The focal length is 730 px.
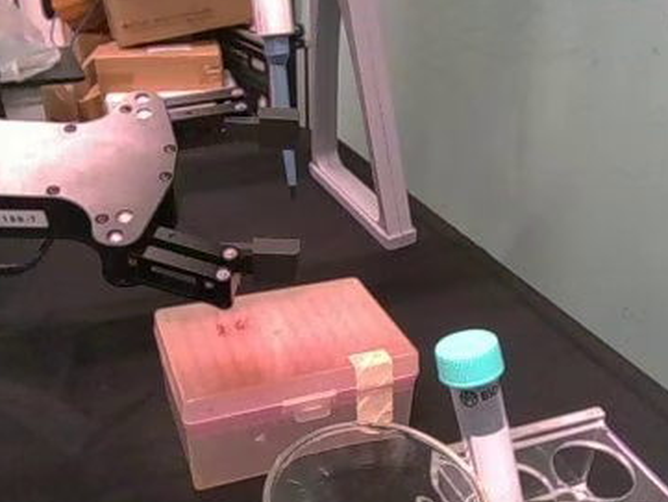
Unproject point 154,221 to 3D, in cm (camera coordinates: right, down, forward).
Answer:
(-6.8, -1.1, 27.9)

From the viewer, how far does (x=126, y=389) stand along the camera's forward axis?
40.4 centimetres

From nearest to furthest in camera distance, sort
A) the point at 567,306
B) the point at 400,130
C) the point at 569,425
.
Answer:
the point at 569,425 < the point at 567,306 < the point at 400,130

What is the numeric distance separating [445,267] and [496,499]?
30.0 centimetres

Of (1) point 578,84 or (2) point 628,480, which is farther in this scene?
(1) point 578,84

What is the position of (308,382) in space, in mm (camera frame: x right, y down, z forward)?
(-12, 62, 340)

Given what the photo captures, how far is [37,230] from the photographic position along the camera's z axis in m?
0.291

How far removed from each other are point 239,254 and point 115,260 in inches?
1.81

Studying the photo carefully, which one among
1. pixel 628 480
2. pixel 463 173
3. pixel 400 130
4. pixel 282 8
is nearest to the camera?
pixel 628 480

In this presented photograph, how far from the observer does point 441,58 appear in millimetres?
1244

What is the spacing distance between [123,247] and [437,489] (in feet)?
0.516

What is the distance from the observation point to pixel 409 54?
1339 millimetres

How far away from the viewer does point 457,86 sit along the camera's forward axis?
1.218 meters

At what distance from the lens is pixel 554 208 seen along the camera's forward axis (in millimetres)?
1047

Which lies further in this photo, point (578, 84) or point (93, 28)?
point (93, 28)

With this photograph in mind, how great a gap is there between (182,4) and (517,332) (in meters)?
1.470

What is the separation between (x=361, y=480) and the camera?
0.163 meters

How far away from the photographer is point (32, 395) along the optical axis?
0.397 m

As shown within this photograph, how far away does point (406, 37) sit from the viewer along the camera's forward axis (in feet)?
4.408

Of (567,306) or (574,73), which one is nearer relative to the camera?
(574,73)

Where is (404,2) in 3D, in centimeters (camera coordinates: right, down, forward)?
(12.7, -44.6, 132.6)

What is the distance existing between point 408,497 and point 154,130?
19.8 cm

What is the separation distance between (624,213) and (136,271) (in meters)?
0.783
